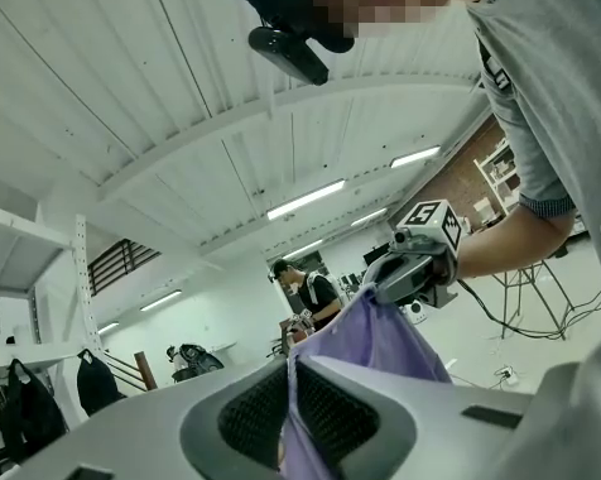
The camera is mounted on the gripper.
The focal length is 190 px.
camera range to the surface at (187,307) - 3.8 m
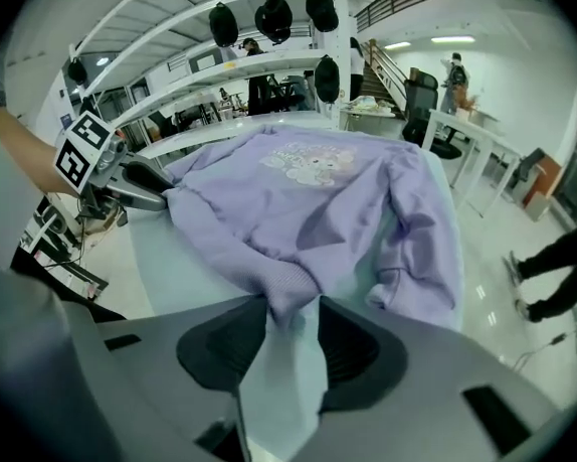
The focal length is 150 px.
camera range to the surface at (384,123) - 2.4 m
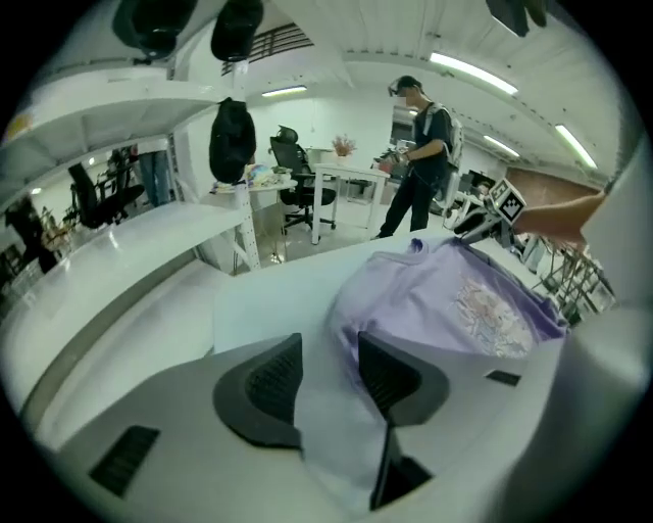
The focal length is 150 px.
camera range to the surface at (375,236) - 1.8 m
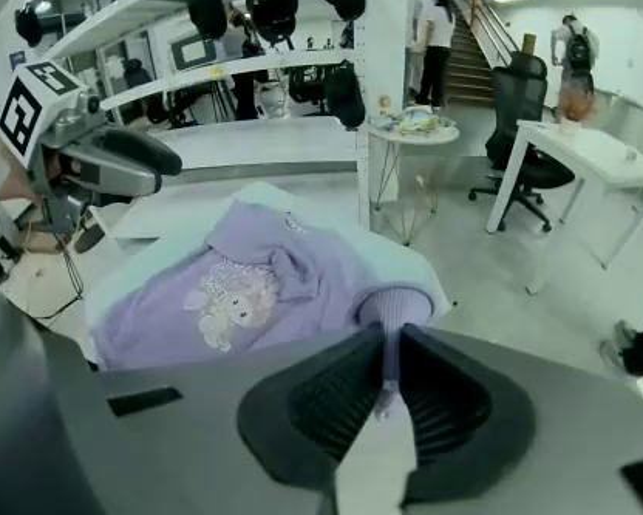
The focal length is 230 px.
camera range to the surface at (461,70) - 2.7 m
